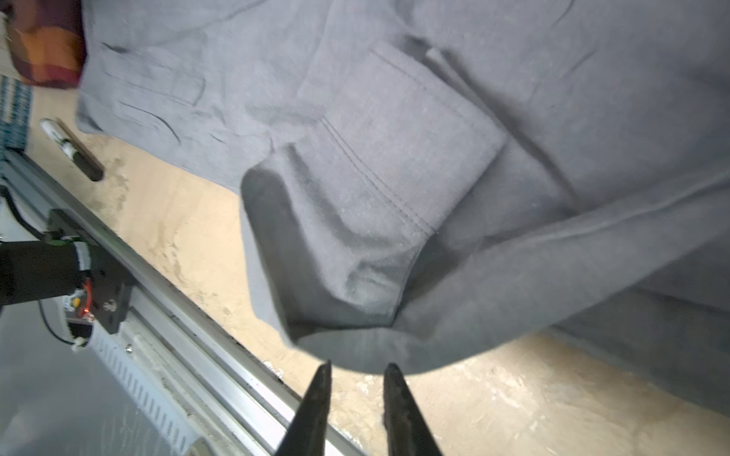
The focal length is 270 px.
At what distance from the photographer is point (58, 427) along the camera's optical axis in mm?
376

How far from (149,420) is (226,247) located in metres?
0.213

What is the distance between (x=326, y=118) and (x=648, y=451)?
0.211 meters

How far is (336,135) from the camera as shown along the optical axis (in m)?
0.141

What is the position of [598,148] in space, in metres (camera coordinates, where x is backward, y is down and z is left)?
(-0.118, -0.031, -0.098)

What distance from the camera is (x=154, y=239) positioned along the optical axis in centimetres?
27.6

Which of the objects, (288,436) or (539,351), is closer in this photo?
(288,436)

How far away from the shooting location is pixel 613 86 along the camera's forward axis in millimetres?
113

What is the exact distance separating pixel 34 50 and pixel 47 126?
0.300 ft

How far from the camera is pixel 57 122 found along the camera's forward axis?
1.179 ft

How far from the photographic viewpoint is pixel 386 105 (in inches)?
5.07

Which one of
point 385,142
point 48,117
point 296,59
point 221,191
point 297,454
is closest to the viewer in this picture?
point 297,454

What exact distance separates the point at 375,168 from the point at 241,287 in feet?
0.538

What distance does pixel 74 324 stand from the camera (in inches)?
13.67

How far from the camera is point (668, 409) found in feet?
0.405

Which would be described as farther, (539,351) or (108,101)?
(108,101)

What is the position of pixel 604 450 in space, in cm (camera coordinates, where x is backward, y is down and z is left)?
(-13.3, 9.8, -11.3)

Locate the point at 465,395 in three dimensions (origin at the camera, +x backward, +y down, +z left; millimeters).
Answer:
(-158, 89, -56)

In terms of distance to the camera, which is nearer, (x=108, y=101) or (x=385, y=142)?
(x=385, y=142)

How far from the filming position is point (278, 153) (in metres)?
0.160

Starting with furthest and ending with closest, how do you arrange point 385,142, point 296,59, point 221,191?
point 221,191 → point 296,59 → point 385,142

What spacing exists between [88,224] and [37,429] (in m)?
0.338

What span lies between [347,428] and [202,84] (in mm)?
271
